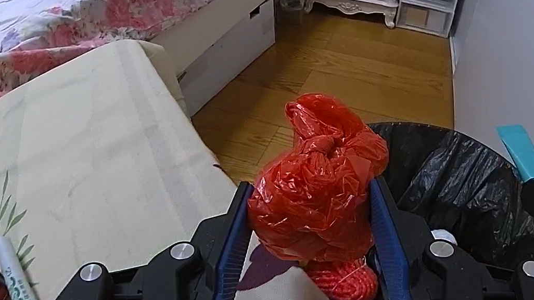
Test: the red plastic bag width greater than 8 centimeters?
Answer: No
